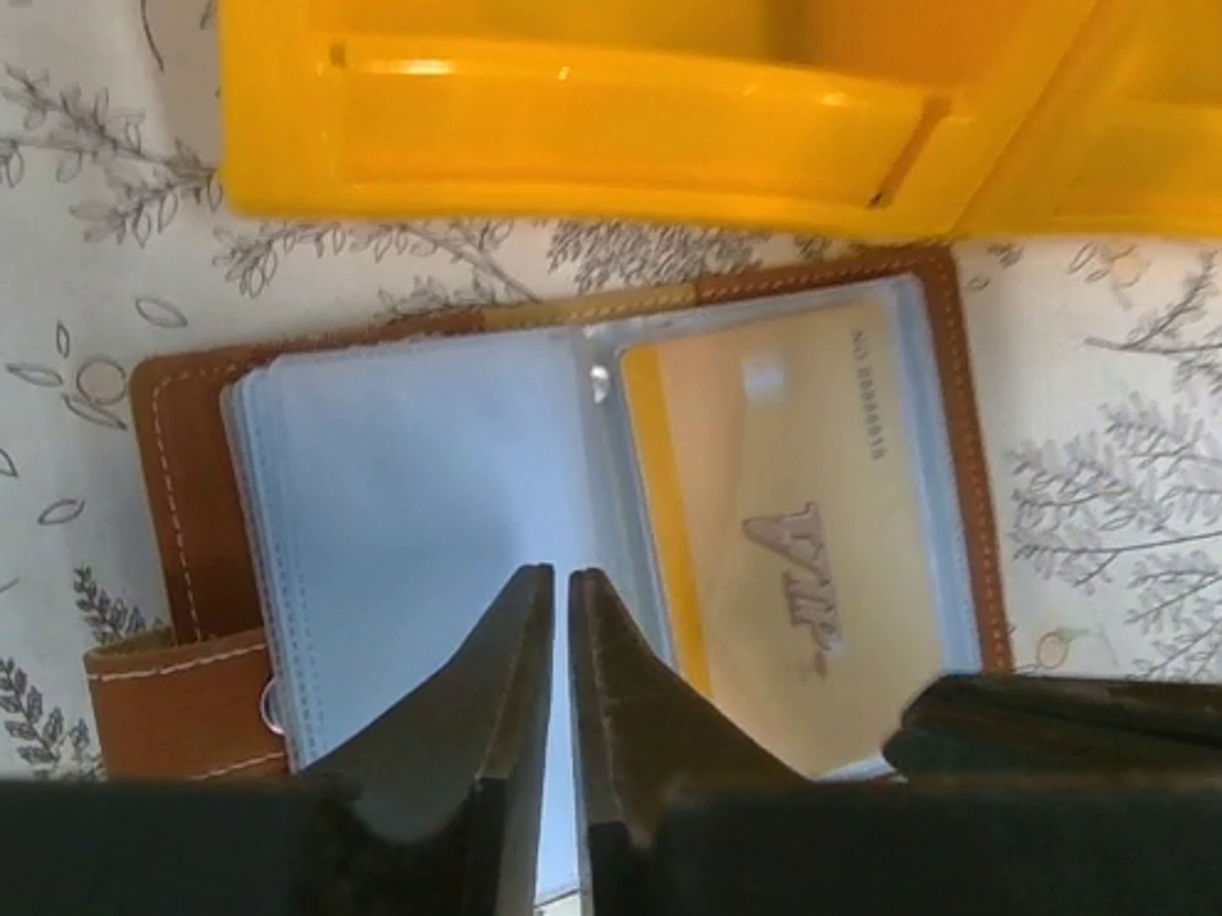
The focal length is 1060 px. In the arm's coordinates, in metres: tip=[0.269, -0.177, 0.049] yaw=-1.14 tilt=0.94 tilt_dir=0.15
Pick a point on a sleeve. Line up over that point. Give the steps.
Sleeve: pixel (391, 504)
Where the gripper would land: (483, 561)
Error right in the picture ≈ -0.020 m
Error up in the picture ≈ 0.010 m
Picture right, in the arm's axes = (cos(yaw), sin(yaw)) = (cos(-1.14), sin(-1.14)) = (0.418, -0.909)
Picture up, in the arm's axes = (-sin(yaw), cos(yaw)) = (0.909, 0.418)
Move = error right × picture right + error up × picture up = -0.020 × (0.418, -0.909) + 0.010 × (0.909, 0.418) = (0.001, 0.022) m
Goal = tip + move = (0.269, -0.177) + (0.001, 0.022) = (0.270, -0.155) m
Length of the move = √(0.001² + 0.022²) = 0.022 m
Lined up already (within 0.02 m)? 0.022 ≥ 0.02, so no
